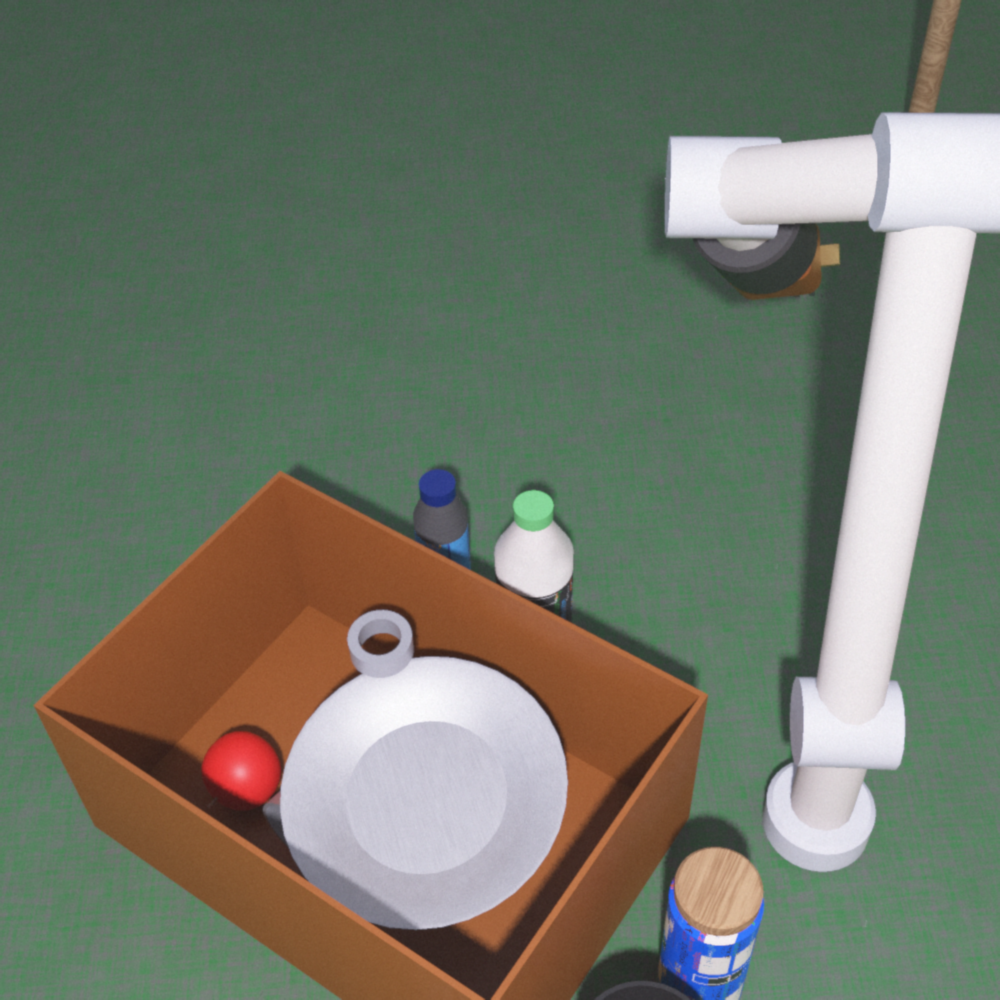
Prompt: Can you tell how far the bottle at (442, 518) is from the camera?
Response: Seen from the camera, the bottle at (442, 518) lies at a depth of 1.135 m.

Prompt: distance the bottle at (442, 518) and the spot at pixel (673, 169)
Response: A string stretched from the bottle at (442, 518) to the spot at pixel (673, 169) would measure 0.405 m.

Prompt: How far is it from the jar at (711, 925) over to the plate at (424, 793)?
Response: The real-world distance between the jar at (711, 925) and the plate at (424, 793) is approximately 0.234 m.

